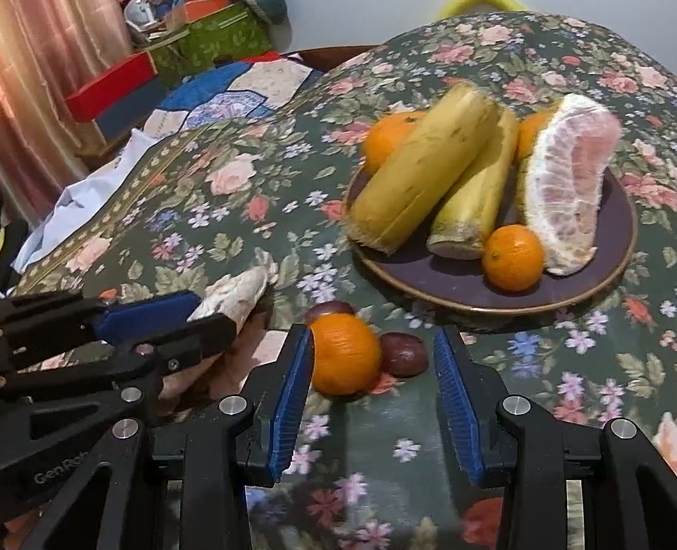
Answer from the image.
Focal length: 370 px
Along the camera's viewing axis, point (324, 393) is 6.6 inches out.
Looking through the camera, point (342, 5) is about 49.2 inches away.
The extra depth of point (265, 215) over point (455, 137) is 3.6 inches.
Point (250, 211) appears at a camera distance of 10.4 inches.
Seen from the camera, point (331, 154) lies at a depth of 11.7 inches.
